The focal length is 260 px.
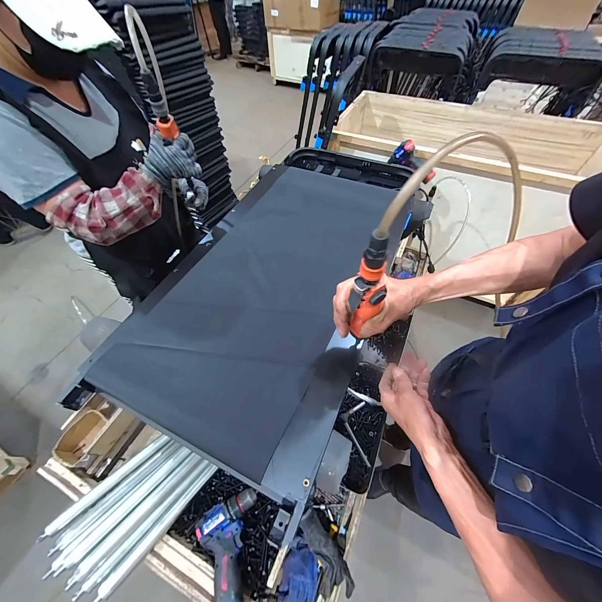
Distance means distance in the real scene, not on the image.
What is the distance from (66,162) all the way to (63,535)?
0.80m

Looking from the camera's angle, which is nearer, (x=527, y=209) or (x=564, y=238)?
(x=564, y=238)

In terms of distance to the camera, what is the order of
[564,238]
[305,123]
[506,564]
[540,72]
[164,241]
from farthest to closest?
[305,123] > [540,72] > [164,241] > [564,238] > [506,564]

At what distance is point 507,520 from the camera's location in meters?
0.25

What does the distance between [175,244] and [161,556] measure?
82.3 cm

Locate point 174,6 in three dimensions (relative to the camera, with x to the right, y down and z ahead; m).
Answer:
(-0.526, -1.222, 1.064)

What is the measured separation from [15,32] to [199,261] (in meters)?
0.48

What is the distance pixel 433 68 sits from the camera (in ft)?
4.59

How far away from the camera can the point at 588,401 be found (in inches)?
7.82

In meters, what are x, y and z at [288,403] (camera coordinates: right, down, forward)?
(-0.025, 0.197, 0.492)

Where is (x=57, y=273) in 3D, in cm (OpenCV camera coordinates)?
(-177.5, -20.2, 187.0)

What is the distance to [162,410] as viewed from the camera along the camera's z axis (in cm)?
45.6

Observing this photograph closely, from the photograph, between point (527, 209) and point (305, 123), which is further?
point (305, 123)

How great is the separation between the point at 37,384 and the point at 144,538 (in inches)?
52.67

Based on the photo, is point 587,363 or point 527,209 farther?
point 527,209

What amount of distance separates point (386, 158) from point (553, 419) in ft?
4.08

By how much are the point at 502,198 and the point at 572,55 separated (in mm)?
723

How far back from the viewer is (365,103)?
1.56 m

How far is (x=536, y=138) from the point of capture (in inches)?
53.32

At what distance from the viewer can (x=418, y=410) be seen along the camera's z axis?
1.248 ft

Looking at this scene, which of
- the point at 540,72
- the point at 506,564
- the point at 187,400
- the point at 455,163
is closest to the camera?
the point at 506,564

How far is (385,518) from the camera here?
102.0 cm

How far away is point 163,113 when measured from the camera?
50.7 cm
